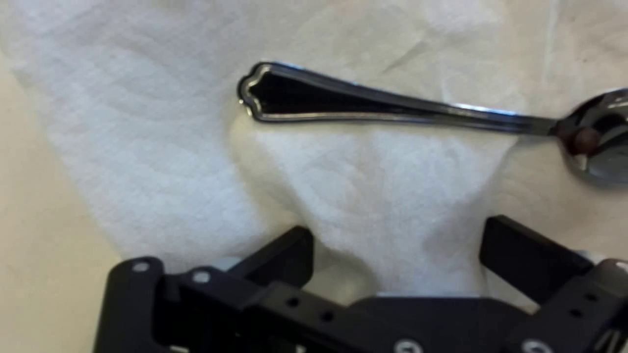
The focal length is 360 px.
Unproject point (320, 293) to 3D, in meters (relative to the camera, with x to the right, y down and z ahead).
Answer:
(0.001, 0.028, 0.088)

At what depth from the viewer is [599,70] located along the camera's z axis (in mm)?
128

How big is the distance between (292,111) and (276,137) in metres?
0.01

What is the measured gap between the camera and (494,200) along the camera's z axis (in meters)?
0.14

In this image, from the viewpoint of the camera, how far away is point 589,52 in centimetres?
12.6

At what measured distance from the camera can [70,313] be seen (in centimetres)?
13.3

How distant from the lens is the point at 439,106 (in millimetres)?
130

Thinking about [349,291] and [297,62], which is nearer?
[297,62]

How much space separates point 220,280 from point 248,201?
36mm

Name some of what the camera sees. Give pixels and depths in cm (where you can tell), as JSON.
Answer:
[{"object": "shiny spoon", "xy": [382, 103], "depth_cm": 12.9}, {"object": "napkin", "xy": [147, 142]}]

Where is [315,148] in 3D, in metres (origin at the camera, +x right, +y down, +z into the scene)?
(0.000, -0.011, 0.131)

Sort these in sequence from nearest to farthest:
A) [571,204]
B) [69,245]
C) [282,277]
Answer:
1. [282,277]
2. [69,245]
3. [571,204]

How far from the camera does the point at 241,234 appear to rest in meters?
0.13

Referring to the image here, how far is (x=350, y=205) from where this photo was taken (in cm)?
13.4

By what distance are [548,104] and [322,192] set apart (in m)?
0.09

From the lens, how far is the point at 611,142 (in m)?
0.13

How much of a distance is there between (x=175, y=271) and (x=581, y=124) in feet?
0.49

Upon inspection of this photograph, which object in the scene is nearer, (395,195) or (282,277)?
(282,277)
